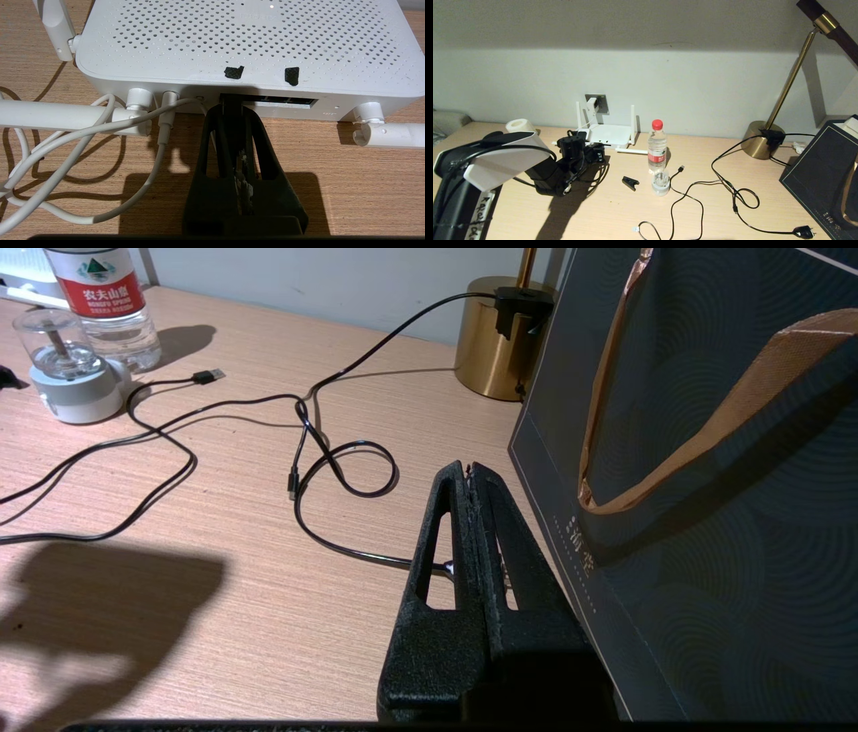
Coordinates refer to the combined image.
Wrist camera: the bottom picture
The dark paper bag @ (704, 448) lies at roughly 17 cm from the camera.
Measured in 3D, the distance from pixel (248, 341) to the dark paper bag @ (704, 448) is 53 cm.
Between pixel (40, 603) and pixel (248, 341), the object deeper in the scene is pixel (248, 341).
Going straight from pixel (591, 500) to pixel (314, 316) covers 50 cm.
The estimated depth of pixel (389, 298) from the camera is 58 cm.
